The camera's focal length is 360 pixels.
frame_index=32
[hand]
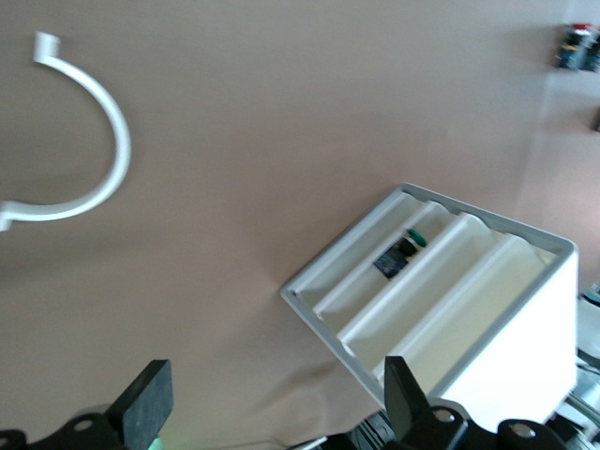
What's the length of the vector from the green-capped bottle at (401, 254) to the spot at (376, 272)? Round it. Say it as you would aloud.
Four centimetres.

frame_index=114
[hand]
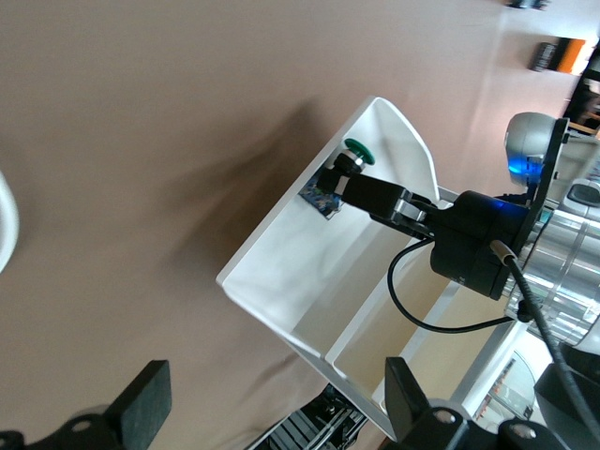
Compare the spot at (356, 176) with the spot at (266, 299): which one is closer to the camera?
The spot at (356, 176).

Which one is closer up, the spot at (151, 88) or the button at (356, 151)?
The spot at (151, 88).

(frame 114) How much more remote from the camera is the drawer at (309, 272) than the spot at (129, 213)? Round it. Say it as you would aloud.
Twelve centimetres.

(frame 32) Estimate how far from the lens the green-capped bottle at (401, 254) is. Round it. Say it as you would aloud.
Fifty-two centimetres.

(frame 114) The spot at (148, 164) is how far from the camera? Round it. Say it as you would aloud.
Thirty-three centimetres.

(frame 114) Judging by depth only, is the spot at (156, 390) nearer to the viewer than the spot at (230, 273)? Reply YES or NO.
YES.

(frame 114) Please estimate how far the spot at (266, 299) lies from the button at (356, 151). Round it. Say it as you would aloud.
Nineteen centimetres.

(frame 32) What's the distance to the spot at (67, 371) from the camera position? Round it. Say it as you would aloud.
Forty-six centimetres.

